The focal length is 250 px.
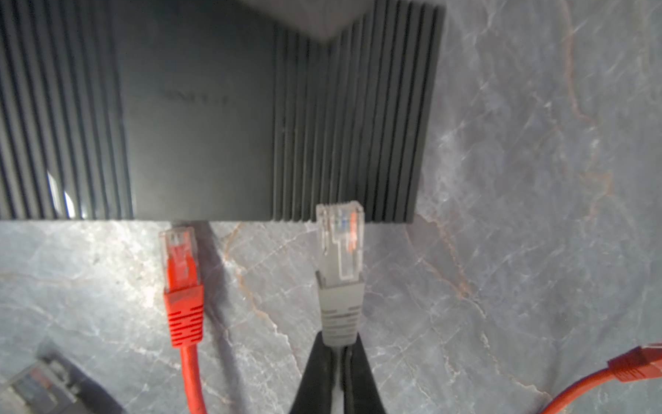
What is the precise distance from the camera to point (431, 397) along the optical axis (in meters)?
0.158

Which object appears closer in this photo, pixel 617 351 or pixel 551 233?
pixel 551 233

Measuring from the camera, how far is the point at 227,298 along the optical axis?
4.48 inches

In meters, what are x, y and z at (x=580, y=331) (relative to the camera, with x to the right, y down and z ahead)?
(0.172, 0.080, 0.171)

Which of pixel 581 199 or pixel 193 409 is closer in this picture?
pixel 193 409

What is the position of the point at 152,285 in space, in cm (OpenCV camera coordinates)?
(-7.5, 3.1, 10.6)

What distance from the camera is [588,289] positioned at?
16.2 centimetres

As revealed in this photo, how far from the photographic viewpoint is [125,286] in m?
0.104

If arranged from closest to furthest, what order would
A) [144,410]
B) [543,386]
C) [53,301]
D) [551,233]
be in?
1. [53,301]
2. [144,410]
3. [551,233]
4. [543,386]

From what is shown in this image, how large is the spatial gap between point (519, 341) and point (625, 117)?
13.6cm

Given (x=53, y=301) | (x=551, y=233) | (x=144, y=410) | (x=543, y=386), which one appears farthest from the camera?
(x=543, y=386)

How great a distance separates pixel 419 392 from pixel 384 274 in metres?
0.084

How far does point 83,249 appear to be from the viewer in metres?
0.097

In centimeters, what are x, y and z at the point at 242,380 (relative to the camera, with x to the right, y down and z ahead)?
(-4.4, 8.1, 12.7)

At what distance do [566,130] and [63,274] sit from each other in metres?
0.235

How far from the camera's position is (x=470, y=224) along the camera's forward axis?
5.11 inches

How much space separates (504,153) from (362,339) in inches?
4.54

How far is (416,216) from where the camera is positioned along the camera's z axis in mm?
122

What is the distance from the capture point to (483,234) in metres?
0.133

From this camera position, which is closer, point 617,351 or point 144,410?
point 144,410

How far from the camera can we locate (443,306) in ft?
0.461

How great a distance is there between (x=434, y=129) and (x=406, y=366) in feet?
0.412

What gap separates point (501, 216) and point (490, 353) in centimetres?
8.7
